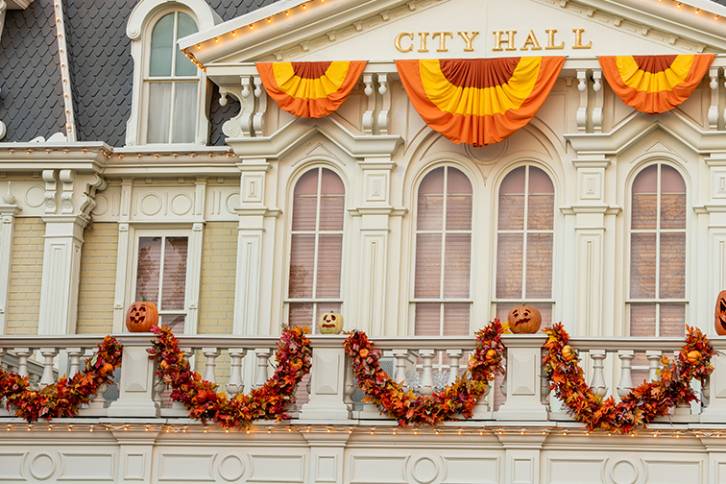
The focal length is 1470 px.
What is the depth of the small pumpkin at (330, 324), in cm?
1843.8
